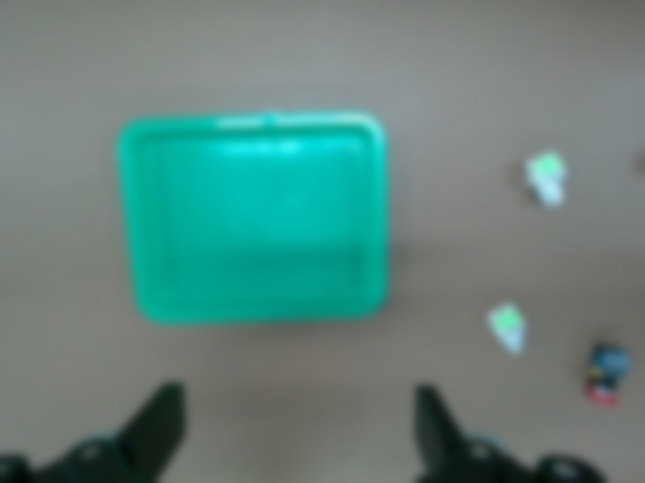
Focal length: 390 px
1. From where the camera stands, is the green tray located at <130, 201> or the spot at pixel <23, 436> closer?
The green tray located at <130, 201> is nearer the lens.
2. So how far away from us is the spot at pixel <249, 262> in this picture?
54.4 centimeters from the camera.
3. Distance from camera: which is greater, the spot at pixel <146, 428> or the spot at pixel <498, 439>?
The spot at pixel <498, 439>, it's more distant.
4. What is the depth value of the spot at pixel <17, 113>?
The camera is 49.8 centimeters from the spot at pixel <17, 113>.
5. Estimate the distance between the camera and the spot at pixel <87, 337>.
Estimated at 56.8 centimeters.
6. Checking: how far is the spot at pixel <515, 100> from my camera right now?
Estimated at 50.4 centimeters.
